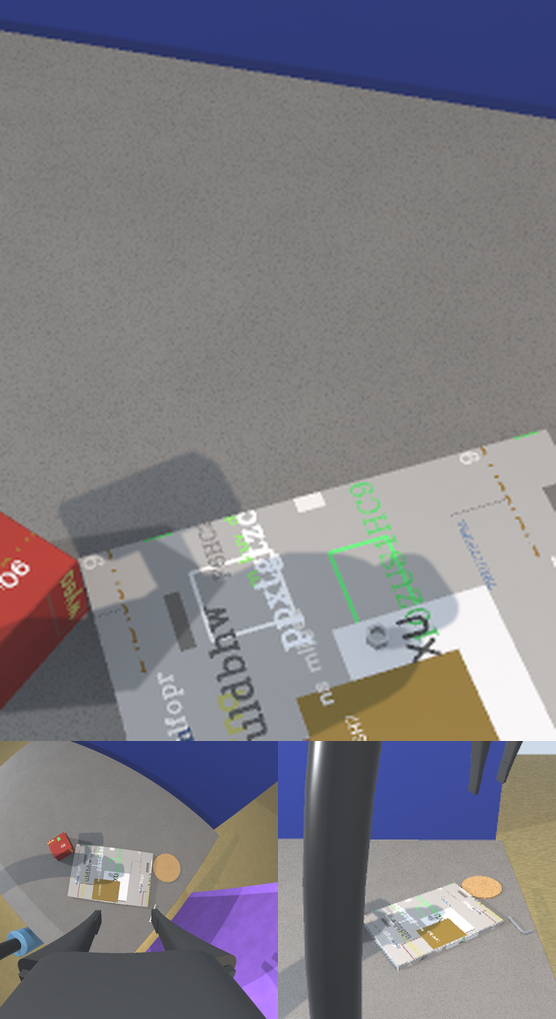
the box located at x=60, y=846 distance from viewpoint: 15.9in
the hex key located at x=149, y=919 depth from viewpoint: 17.9in
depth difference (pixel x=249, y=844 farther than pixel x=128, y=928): 39.8in
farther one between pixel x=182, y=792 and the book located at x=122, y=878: pixel x=182, y=792
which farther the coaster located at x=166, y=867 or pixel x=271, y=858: pixel x=271, y=858
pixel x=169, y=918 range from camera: 48.3in
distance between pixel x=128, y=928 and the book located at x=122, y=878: 5.8in
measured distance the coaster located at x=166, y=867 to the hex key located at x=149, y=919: 6.4in
